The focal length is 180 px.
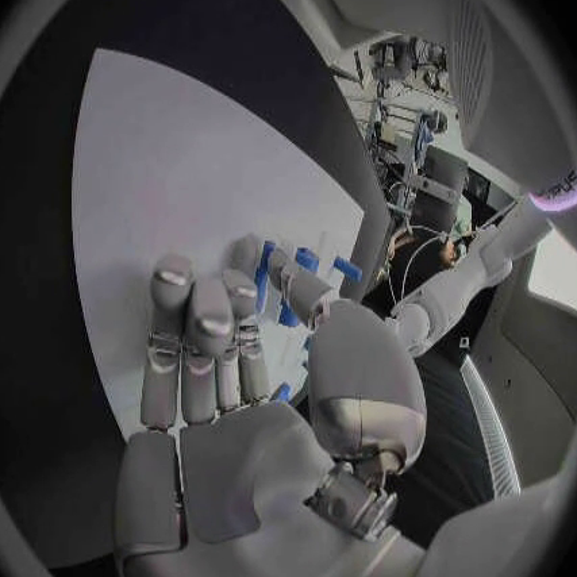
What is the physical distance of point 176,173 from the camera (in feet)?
0.254

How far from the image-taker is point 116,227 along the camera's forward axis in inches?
2.41

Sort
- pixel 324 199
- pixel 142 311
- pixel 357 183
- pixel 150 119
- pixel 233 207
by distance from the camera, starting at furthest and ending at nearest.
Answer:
pixel 357 183, pixel 324 199, pixel 233 207, pixel 142 311, pixel 150 119

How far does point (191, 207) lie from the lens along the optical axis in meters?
0.091

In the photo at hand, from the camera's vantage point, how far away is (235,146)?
0.099 meters

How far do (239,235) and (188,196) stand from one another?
0.046 m

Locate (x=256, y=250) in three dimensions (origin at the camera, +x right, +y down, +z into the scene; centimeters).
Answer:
(-2.6, -2.5, 14.5)

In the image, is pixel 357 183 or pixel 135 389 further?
pixel 357 183

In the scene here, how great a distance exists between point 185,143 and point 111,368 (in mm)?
116

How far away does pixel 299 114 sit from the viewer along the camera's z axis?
0.128 metres

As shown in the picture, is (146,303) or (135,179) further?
(146,303)

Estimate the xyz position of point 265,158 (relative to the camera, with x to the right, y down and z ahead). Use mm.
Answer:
(-15, -76, 120)

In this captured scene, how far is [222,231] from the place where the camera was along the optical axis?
114 millimetres

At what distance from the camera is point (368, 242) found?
46.3cm

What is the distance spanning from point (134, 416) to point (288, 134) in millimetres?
220

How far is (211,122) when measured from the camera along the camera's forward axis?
0.081 meters

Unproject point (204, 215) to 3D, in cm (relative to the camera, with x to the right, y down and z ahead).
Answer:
(-5.0, -3.6, 10.0)

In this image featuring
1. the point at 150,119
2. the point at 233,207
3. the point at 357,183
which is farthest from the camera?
the point at 357,183

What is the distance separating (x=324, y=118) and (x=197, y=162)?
137 mm

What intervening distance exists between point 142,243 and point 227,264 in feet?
0.201

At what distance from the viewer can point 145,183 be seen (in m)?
0.066

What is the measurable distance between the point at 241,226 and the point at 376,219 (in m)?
0.445
